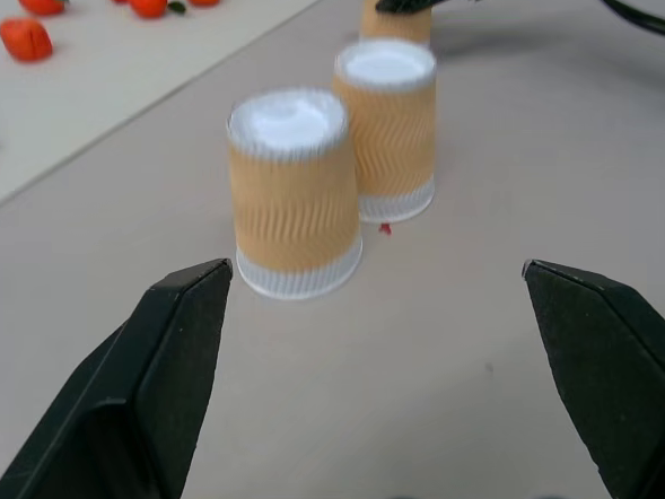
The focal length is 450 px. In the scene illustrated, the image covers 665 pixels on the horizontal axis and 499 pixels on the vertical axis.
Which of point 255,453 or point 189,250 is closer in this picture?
point 255,453

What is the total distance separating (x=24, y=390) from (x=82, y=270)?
7.0cm

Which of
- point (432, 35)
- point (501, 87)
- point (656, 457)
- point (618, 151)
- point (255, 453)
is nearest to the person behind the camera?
point (656, 457)

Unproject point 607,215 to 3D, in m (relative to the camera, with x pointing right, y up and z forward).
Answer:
(0.172, 0.022, 0.274)

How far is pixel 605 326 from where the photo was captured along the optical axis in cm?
7.4

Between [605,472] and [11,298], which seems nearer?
[605,472]

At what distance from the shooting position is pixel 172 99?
1.223 ft

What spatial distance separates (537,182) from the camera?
296 mm

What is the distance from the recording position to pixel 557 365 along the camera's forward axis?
90 millimetres

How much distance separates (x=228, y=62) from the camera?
41.4cm

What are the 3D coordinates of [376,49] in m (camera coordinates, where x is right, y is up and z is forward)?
(0.024, 0.111, 0.244)

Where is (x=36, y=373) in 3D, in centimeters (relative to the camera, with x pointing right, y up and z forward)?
(-13.9, -5.8, 21.1)

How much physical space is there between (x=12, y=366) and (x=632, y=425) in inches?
9.76

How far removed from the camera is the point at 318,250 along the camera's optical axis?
8.56 inches

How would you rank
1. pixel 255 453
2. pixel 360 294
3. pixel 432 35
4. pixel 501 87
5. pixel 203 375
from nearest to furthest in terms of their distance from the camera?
pixel 203 375
pixel 255 453
pixel 360 294
pixel 501 87
pixel 432 35

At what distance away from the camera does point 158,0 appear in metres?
0.47

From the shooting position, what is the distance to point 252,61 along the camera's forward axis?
0.41 m

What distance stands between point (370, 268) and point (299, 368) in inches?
2.79

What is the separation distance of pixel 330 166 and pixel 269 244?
47 millimetres

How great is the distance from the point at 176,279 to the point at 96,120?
33.2cm

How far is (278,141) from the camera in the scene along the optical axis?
19.2 centimetres

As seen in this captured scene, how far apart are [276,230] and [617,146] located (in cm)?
27.1

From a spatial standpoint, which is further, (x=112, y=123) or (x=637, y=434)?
(x=112, y=123)
